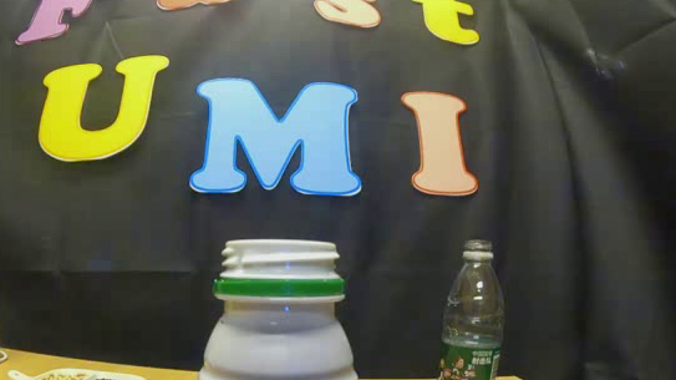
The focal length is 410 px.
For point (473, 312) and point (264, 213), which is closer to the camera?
point (473, 312)

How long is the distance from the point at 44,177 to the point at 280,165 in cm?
55.7

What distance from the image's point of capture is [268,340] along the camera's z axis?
0.094 metres

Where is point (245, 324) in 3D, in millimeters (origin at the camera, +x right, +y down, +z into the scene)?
(-23, 39, 97)

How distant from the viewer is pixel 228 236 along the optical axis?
2.585ft

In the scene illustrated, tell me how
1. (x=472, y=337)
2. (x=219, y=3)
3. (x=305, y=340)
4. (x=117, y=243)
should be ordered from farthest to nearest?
(x=219, y=3)
(x=117, y=243)
(x=472, y=337)
(x=305, y=340)

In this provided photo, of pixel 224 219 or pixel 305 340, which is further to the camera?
pixel 224 219

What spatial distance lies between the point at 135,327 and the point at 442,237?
0.683 metres

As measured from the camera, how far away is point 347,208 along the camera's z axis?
0.838 metres

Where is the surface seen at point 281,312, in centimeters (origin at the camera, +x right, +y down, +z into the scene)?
(-1.4, 3.5, 9.8)

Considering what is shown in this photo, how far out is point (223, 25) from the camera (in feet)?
3.068

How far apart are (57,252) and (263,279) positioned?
2.873 ft

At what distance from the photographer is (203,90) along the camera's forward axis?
0.876m

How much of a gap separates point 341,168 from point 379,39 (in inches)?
16.69

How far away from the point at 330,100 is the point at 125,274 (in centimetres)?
61.4

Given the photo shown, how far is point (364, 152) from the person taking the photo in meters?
0.877

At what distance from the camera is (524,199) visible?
881 mm

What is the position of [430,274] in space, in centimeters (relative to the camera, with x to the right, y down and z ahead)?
(19.5, 19.3, 82.5)

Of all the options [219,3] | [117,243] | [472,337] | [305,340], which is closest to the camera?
[305,340]

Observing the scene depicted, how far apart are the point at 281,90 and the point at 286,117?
0.082 meters

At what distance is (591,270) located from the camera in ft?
2.413

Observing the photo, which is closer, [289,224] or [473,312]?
[473,312]

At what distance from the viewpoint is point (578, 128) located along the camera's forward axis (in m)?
0.855
